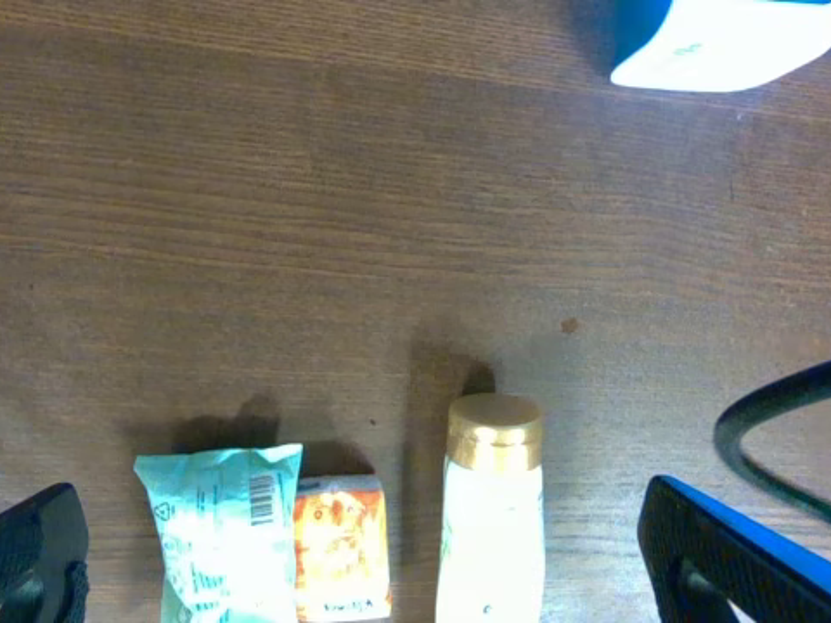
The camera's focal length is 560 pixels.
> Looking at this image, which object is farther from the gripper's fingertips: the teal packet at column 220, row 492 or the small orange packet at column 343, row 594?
The small orange packet
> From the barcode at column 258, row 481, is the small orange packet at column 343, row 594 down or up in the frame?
Down
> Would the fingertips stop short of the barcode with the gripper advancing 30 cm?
No
